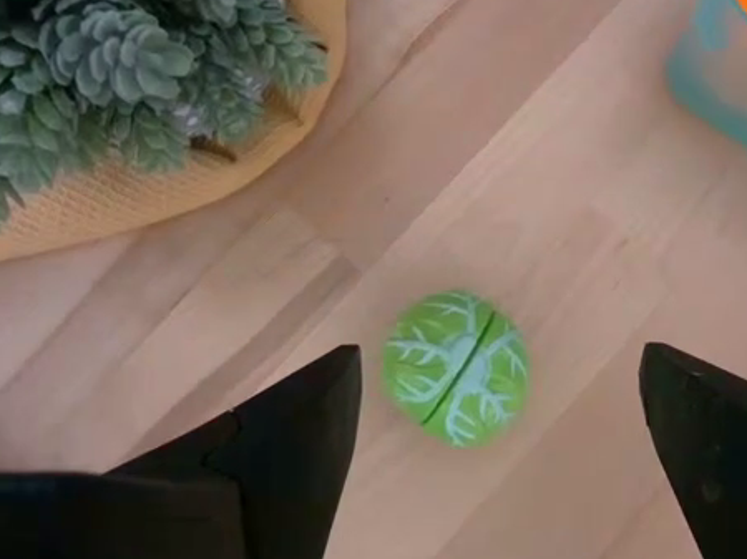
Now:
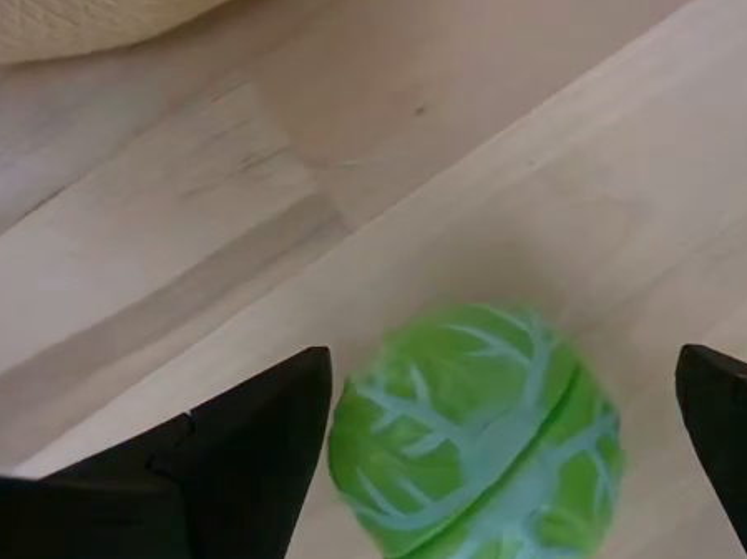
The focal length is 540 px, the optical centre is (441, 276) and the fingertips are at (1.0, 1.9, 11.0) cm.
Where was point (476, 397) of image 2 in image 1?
[445, 332]
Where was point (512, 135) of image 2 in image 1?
[440, 201]
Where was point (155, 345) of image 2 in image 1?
[264, 363]
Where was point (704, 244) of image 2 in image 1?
[557, 237]
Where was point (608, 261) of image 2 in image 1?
[507, 257]
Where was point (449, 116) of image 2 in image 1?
[403, 199]
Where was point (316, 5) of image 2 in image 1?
[315, 155]
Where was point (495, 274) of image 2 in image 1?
[447, 278]
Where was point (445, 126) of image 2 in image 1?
[402, 205]
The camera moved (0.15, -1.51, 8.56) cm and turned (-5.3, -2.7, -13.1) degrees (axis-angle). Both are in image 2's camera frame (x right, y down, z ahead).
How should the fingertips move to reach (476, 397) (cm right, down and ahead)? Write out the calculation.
In image 1: (445, 332)
Lens distortion: small
Corrected for the turn = (445, 332) rotated by (5.3, 2.7, 13.1) degrees = (463, 285)
Disparity in y = 285 - 397 = -112 px
Pixels from centre = 285 - 276 = 9 px
Depth = (focal length · move down - pixels from centre · move ahead) / disparity = (540 · (-1.51) - 9 · 8.56) / (-112) = (-815.4 - 77.04) / (-112) = -892.44 / (-112) = 8.0 cm
Right of the camera = (x - centre x) · depth / focal length = (476 - 441) · 8.0 / 540 = 0.5 cm
Down from the camera = (y - centre y) · depth / focal length = (397 - 276) · 8.0 / 540 = 1.8 cm
Offset = (right, down, depth) - fingertips = (0.5, 1.8, 8.0) - (1.0, 1.9, 11.0) = (-0.5, -0.1, -3.0) cm
Between the fingers? maybe
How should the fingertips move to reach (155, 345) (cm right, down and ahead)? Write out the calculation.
In image 1: (264, 363)
Lens distortion: small
Corrected for the turn = (264, 363) rotated by (5.3, 2.7, 13.1) degrees = (284, 273)
Disparity in x = 284 - 155 = 129 px
Pixels from centre = 284 - 441 = -157 px
Depth = (focal length · move right - pixels from centre · move ahead) / disparity = (540 · 0.15 - (-157) · 8.56) / 129 = (81 - (-1343.92)) / 129 = 1424.92 / 129 = 11.0 cm
Right of the camera = (x - centre x) · depth / focal length = (155 - 441) · 11.0 / 540 = -5.8 cm
Down from the camera = (y - centre y) · depth / focal length = (345 - 276) · 11.0 / 540 = 1.4 cm
Offset = (right, down, depth) - fingertips = (-5.8, 1.4, 11.0) - (1.0, 1.9, 11.0) = (-6.8, -0.5, 0.0) cm
Between the fingers? no
